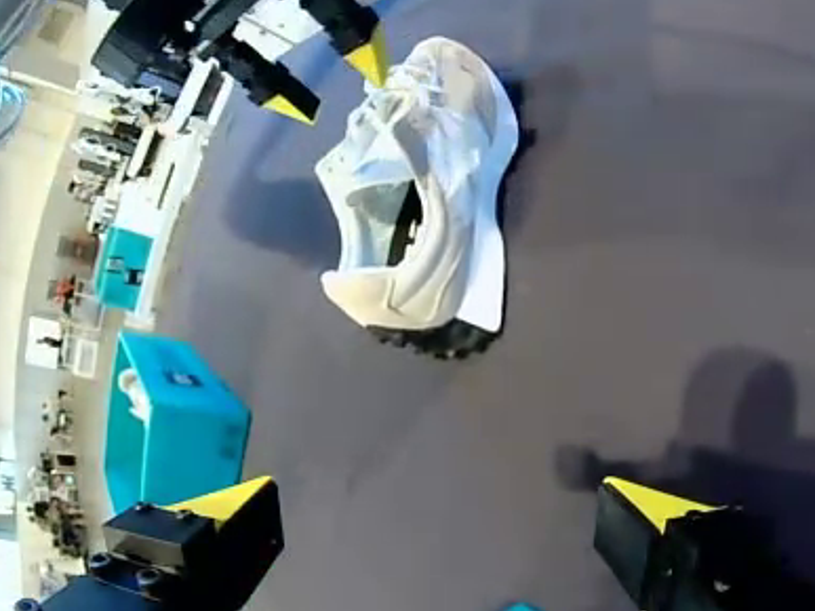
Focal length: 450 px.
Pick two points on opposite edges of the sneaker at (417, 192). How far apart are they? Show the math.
Real size: about 13.3 cm
Endpoints: (321, 184), (498, 199)
Size in the image = sqrt((498 - 321)^2 + (199 - 184)^2) = 178 px
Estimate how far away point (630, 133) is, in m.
0.278
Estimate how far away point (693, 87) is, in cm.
24.8
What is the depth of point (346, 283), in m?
0.271
